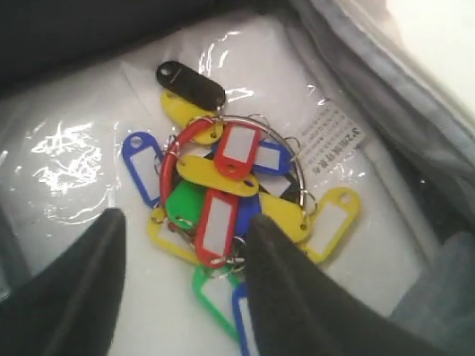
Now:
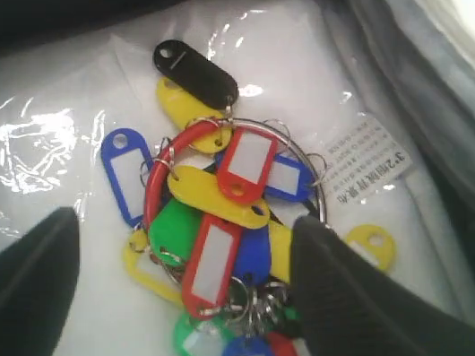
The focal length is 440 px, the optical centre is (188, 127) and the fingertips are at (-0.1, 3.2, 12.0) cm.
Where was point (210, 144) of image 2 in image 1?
[207, 137]
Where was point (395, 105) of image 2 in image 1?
[346, 92]
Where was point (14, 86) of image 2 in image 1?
[49, 108]
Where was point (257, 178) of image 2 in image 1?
[246, 159]
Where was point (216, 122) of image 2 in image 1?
[210, 119]
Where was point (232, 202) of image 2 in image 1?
[228, 178]
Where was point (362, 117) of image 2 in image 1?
[324, 105]
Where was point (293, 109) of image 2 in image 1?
[270, 104]
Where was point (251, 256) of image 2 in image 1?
[247, 218]
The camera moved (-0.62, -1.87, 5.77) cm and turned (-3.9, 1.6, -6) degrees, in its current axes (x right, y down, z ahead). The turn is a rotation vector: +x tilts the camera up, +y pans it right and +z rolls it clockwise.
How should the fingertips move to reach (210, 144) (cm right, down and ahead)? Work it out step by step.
In image 1: (207, 137)
Lens distortion: small
Corrected for the turn = (207, 137) rotated by (3.9, -1.6, 6) degrees = (195, 108)
Shift in y = 108 - 144 = -36 px
Pixels from centre = 108 - 127 = -19 px
Depth = (focal length × move down - pixels from centre × move ahead) / shift = (440 × (-1.87) - (-19) × 5.77) / (-36) = (-822.8 - (-109.63)) / (-36) = -713.17 / (-36) = 19.8 cm
Right of the camera = (x - centre x) × depth / focal length = (210 - 188) × 19.8 / 440 = 1.0 cm
Down from the camera = (y - centre y) × depth / focal length = (144 - 127) × 19.8 / 440 = 0.8 cm
From the fingertips = (right, down, depth) - fingertips = (1.0, 0.8, 19.8) - (-0.1, 3.2, 12.0) = (1.1, -2.4, 7.8) cm
Between the fingers? no
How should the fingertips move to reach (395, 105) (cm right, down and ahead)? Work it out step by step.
In image 1: (346, 92)
Lens distortion: small
Corrected for the turn = (346, 92) rotated by (3.9, -1.6, 6) degrees = (338, 78)
Shift in x = 338 - 395 = -57 px
Pixels from centre = 338 - 188 = 150 px
Depth = (focal length × move right - pixels from centre × move ahead) / shift = (440 × (-0.62) - 150 × 5.77) / (-57) = (-272.8 - 865.5) / (-57) = -1138.3 / (-57) = 20.0 cm
Right of the camera = (x - centre x) × depth / focal length = (395 - 188) × 20.0 / 440 = 9.4 cm
Down from the camera = (y - centre y) × depth / focal length = (105 - 127) × 20.0 / 440 = -1.0 cm
From the fingertips = (right, down, depth) - fingertips = (9.4, -1.0, 20.0) - (-0.1, 3.2, 12.0) = (9.5, -4.2, 8.0) cm
Between the fingers? no
